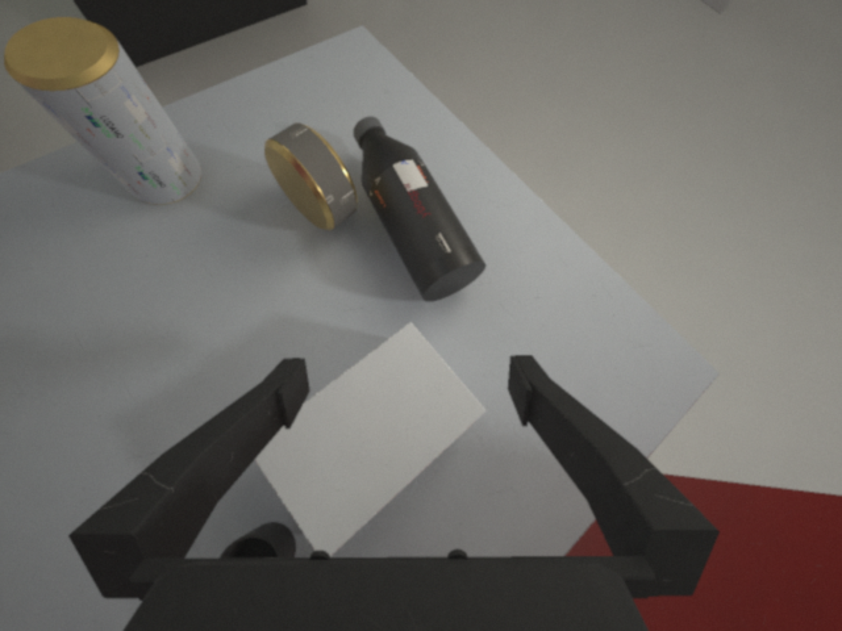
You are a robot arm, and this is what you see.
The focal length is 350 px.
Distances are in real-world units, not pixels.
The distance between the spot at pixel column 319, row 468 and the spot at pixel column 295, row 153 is 22.4 centimeters.
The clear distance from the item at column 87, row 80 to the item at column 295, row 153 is 7.6 centimeters.
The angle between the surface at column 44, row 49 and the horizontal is 0°.
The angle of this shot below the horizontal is 70°.
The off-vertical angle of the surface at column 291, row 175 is 1°.
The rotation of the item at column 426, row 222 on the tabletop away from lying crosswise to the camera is 63°.
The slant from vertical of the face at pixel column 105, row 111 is 0°.
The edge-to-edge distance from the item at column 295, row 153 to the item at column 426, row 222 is 1.3 centimeters.
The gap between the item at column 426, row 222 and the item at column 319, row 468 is 3.4 centimeters.
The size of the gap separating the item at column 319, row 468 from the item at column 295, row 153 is 11.4 centimeters.
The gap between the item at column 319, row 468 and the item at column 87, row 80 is 24.0 centimeters.
